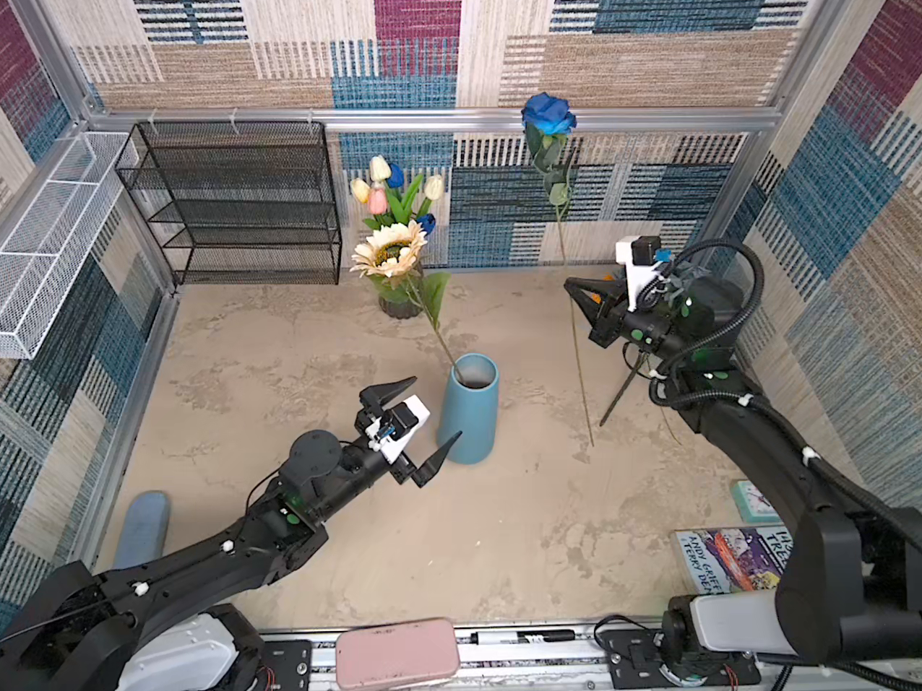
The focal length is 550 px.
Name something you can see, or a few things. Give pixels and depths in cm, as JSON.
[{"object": "pink pencil case", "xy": [427, 651], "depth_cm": 74.7}, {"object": "grey blue oval object", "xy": [144, 529], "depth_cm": 84.0}, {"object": "white wire mesh basket", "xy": [29, 276], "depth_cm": 75.4}, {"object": "black wire shelf rack", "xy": [224, 202], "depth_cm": 113.0}]
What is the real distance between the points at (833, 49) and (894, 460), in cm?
63.5
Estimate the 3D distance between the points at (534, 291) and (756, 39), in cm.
58.3
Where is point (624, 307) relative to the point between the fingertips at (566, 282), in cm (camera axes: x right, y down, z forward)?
5.0, 3.8, -8.8
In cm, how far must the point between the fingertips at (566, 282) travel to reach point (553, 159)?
17.6
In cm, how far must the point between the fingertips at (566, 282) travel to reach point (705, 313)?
20.6
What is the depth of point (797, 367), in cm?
96.2
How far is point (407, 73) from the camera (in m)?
0.93
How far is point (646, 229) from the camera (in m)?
1.23
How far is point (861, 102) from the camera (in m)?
0.81
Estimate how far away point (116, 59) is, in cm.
88.9
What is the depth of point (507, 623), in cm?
80.5
